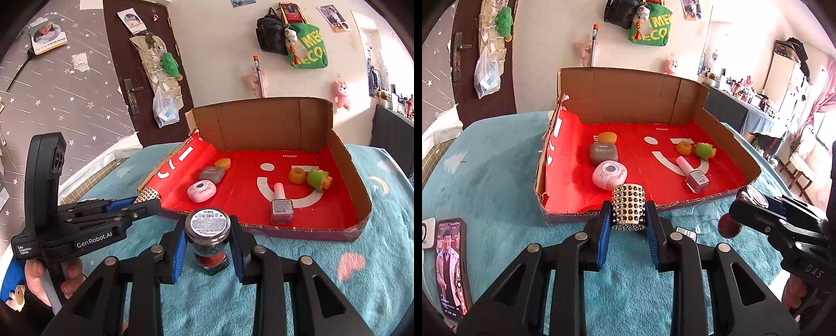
Which is further off, the spot at pixel (225, 69) or the small dark glitter bottle @ (208, 230)?
The spot at pixel (225, 69).
In this picture, how far from the camera is the spot at pixel (207, 276), in cm?
17.6 cm.
How far does the camera sit from the spot at pixel (127, 202), in cm?
18.1 cm.
Where along the depth axis is the spot at pixel (337, 172), counting from the camera, in cm?
22.5 cm.
Now find how far the spot at pixel (225, 69) is from the small dark glitter bottle @ (208, 230). I need it in cm.
147.5 cm.
Which one is farther, camera-wise: the spot at pixel (283, 195) or the spot at pixel (149, 193)?
The spot at pixel (283, 195).
What's the range from the camera to the spot at pixel (160, 98), in cm?
101.3 cm.
For the log: distance between the spot at pixel (149, 193) and the spot at pixel (337, 172), in cm?
31.9 cm.
